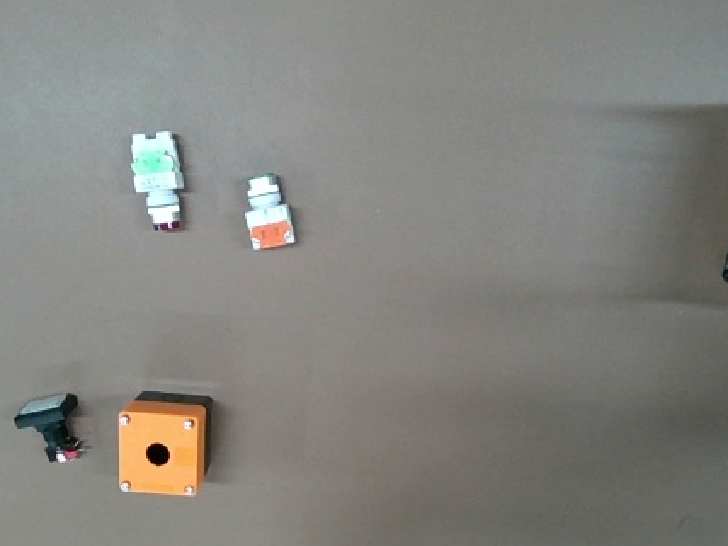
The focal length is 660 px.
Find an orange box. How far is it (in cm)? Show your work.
Pixel: (164, 443)
Opposite edges: (118, 440), (208, 446)
Apparent size = √((208 − 118)² + (446 − 440)²) = 90 px
Physical size ≈ 8.0 cm
Depth = focal length × physical size ÷ apparent size = 660 × 8.0 ÷ 90 = 58.7 cm
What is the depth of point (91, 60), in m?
0.573
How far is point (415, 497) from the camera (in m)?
0.664
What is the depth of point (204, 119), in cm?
58.4
